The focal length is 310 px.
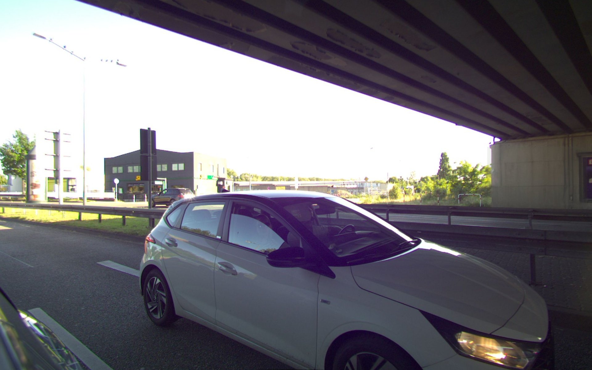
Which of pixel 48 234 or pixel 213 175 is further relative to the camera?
pixel 213 175

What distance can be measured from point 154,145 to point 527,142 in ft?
73.7

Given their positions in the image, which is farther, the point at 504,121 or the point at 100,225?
the point at 504,121

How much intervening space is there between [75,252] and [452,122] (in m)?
17.3

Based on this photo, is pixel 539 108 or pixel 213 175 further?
pixel 213 175

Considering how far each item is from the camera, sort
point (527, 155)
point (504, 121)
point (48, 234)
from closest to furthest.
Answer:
1. point (48, 234)
2. point (504, 121)
3. point (527, 155)

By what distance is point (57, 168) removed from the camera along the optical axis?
68.9 feet

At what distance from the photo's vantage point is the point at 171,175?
48.9 m

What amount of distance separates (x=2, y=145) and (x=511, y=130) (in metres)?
58.4

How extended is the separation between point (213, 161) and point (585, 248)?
174 feet

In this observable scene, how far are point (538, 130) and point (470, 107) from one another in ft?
25.6

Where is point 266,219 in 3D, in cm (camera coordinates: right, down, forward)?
(-35, 49, 426)

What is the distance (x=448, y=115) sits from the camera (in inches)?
595

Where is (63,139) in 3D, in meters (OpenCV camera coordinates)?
(-15.81, -3.01, 21.37)

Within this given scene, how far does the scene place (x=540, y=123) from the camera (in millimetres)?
17375

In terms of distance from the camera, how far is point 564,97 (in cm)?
1532

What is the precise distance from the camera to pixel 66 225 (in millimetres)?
12604

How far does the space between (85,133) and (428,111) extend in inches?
784

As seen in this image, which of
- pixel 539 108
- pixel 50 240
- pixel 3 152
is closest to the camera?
pixel 50 240

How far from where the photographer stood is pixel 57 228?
1250 cm

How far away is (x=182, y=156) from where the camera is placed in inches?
1906

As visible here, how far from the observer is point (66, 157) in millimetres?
21440

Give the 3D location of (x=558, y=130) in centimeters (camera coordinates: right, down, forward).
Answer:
(1678, -328, 1932)
